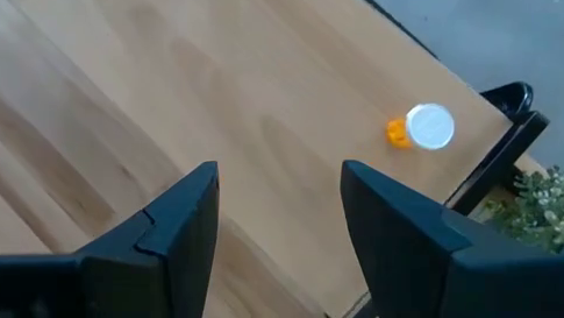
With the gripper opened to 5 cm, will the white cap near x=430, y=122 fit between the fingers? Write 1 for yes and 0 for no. 1
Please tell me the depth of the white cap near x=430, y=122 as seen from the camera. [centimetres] 24 cm
